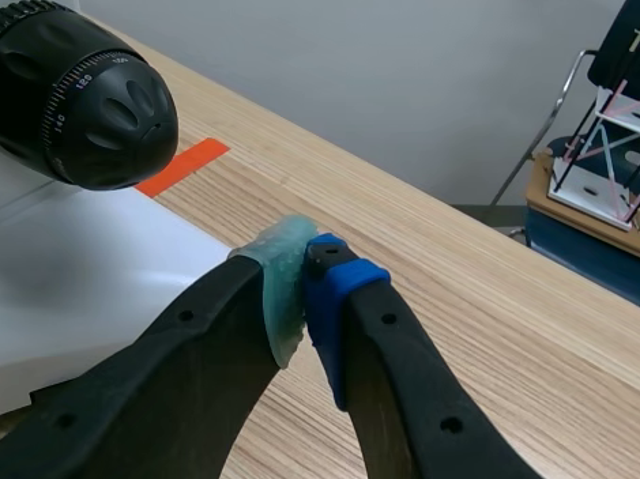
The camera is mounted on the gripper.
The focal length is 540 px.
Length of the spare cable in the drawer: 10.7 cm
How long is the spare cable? The spare cable is 10.7 cm long.
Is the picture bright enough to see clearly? Yes, the scene is evenly lit and the main objects are easy to see.
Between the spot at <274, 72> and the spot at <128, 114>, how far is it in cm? Around 95.6 cm, point to point.
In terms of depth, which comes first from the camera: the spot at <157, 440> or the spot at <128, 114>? The spot at <157, 440> is the nearer one.
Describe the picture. A dark gripper with pale green and blue coverings on its tips is held over a wood-grain table, with a black dial-marked device and an orange strip at the left and a chair in the background.
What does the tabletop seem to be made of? It looks like wood or a wood-grain laminate.
